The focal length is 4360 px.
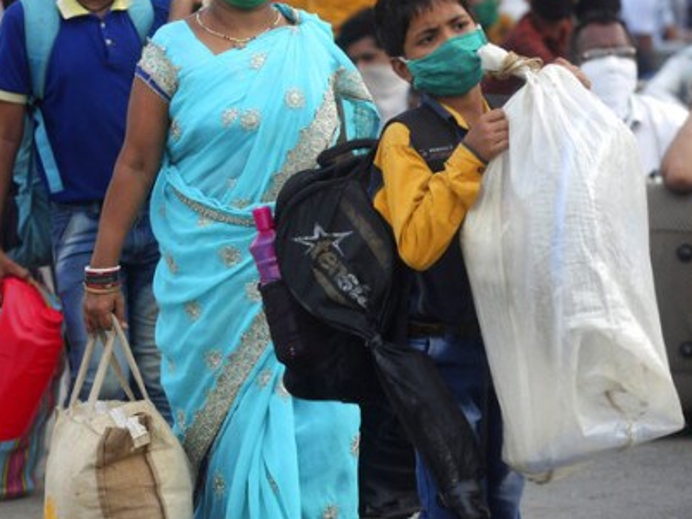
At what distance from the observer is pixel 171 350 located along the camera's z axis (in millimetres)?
9983

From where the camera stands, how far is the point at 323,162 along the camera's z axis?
335 inches

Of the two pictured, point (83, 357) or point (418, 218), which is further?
point (83, 357)

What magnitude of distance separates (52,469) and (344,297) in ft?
5.81

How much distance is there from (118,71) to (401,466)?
2607 millimetres

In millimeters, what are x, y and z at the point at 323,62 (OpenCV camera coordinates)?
(-51, -449, 9967)

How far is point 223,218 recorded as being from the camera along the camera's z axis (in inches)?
386

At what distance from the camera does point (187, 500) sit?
9.74m

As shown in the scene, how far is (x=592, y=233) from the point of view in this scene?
7.81 m

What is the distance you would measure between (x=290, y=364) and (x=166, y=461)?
133cm

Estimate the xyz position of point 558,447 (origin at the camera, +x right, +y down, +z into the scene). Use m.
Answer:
(0.38, 0.34, 7.78)

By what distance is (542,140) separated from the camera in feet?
25.9

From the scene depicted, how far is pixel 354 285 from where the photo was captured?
8172 millimetres

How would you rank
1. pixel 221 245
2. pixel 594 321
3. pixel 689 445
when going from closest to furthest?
1. pixel 594 321
2. pixel 221 245
3. pixel 689 445

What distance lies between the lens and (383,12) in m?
8.48

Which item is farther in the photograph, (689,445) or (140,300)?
(689,445)

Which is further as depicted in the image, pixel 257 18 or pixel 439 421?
pixel 257 18

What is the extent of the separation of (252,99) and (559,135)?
1.95m

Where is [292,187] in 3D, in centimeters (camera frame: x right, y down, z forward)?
(-10, -14, 839)

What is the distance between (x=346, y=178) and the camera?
8.32 meters

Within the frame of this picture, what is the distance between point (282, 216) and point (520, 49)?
850 centimetres

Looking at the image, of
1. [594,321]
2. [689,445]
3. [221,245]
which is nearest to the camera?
[594,321]

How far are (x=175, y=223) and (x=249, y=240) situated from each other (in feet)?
0.65
